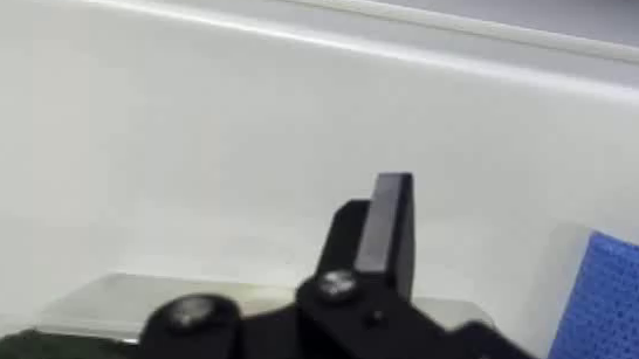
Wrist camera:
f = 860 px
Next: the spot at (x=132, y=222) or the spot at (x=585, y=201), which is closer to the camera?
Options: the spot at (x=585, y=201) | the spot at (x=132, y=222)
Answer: the spot at (x=585, y=201)
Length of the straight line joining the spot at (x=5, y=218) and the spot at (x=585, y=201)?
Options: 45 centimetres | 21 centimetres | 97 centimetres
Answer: 21 centimetres
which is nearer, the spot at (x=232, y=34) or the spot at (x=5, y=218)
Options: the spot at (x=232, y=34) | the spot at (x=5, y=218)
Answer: the spot at (x=232, y=34)
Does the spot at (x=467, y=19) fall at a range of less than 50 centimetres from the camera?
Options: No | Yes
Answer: Yes
